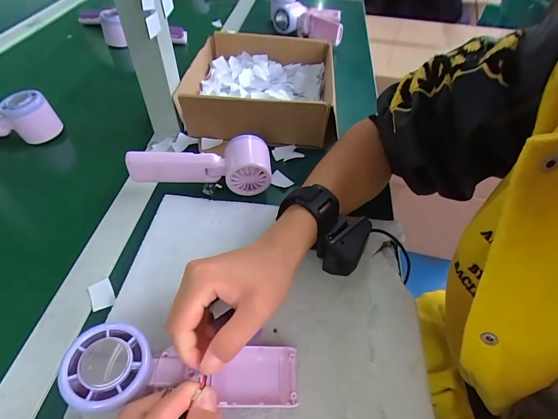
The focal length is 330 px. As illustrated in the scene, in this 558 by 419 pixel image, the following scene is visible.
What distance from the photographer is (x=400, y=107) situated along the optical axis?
32.6 cm

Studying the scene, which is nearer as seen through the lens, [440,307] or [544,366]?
[544,366]

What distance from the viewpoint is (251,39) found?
1.755 ft

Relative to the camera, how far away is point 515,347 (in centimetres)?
21.8

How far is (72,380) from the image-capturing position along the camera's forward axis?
0.213 meters

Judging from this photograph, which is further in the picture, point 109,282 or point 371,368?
point 109,282

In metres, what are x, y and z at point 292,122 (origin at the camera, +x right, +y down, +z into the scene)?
(0.019, -0.117, 0.442)

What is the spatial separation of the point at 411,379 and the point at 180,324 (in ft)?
0.628

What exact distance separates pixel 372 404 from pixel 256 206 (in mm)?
224

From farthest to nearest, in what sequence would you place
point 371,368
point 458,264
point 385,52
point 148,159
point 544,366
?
point 385,52 → point 148,159 → point 458,264 → point 371,368 → point 544,366

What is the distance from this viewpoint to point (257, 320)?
0.231 m

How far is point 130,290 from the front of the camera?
31.3 centimetres

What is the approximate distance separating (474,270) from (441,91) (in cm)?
17.0

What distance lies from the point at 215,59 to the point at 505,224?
490mm

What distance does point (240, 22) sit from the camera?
3.662 ft

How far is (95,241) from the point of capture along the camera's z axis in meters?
0.350

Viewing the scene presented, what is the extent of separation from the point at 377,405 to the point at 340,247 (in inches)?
5.07

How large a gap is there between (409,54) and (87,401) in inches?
41.22

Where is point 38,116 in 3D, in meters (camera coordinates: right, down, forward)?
(-0.328, -0.126, 0.448)

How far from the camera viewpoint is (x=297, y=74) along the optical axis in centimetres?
57.0

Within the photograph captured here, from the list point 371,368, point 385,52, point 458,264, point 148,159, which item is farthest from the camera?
point 385,52

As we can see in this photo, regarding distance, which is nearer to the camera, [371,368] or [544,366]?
[544,366]

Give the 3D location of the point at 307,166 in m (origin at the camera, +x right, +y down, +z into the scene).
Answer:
(0.039, -0.057, 0.444)
